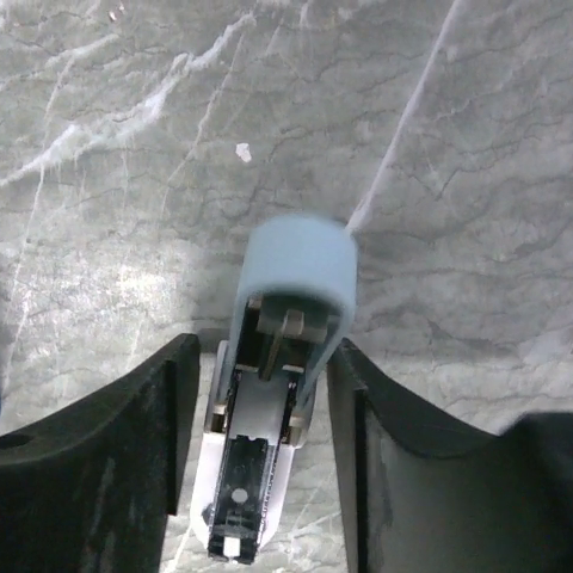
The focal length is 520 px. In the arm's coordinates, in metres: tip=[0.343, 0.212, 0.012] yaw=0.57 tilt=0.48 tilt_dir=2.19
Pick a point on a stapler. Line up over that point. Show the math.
Stapler: at (293, 313)
Going straight down, the gripper lands at: (262, 349)
Gap right in the image ≈ 0.009 m
Gap up in the image ≈ 0.022 m
Image right, in the arm's axes = (cos(yaw), sin(yaw)) = (cos(0.57), sin(0.57)) = (0.842, 0.540)
Image up, in the arm's axes = (-sin(yaw), cos(yaw)) = (-0.540, 0.842)
Move = gap right · image right + gap up · image up = 0.009 · (0.842, 0.540) + 0.022 · (-0.540, 0.842) = (-0.004, 0.023) m
Goal = tip + move = (0.343, 0.212) + (-0.004, 0.023) = (0.339, 0.235) m
Length of the move = √((-0.004)² + 0.023²) = 0.023 m
Lined up to begin with (within 0.02 m)? 0.023 ≥ 0.02, so no
